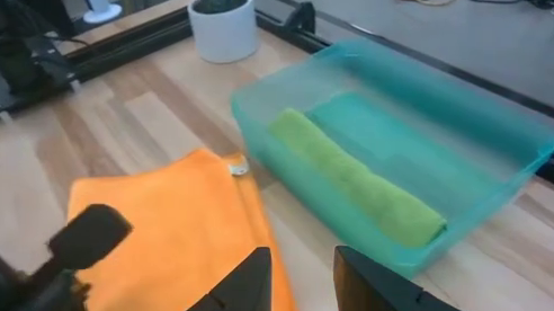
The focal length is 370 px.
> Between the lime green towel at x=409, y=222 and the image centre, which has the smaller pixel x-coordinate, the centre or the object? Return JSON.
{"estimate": "the centre"}
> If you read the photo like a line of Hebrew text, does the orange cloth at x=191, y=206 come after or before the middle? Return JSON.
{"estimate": "after"}
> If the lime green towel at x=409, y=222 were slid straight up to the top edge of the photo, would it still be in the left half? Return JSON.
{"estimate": "no"}
